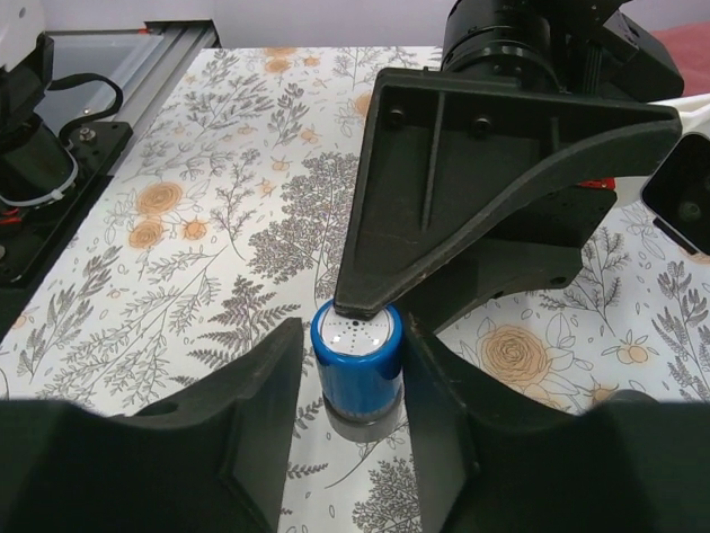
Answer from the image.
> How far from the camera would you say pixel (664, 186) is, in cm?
18.9 centimetres
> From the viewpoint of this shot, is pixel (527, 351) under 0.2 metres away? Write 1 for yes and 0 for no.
0
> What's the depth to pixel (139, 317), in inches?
11.8 inches
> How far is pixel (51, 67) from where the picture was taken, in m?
0.322 metres
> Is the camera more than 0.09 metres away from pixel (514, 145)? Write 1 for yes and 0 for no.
1
